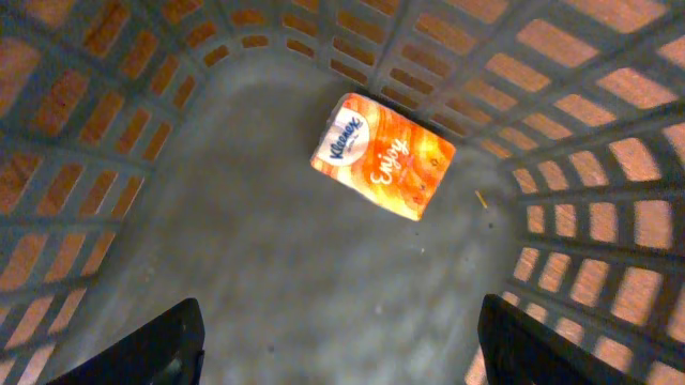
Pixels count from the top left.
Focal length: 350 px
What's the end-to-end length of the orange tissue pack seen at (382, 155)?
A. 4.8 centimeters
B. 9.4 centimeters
B
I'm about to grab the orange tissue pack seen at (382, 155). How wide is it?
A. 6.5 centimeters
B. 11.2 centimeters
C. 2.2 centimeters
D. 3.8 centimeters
A
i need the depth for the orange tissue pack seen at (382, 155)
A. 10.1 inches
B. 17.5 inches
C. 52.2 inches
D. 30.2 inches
A
